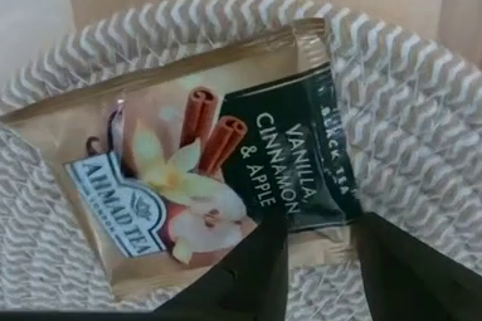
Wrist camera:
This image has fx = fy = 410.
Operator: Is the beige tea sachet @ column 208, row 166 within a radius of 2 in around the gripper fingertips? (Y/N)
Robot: Y
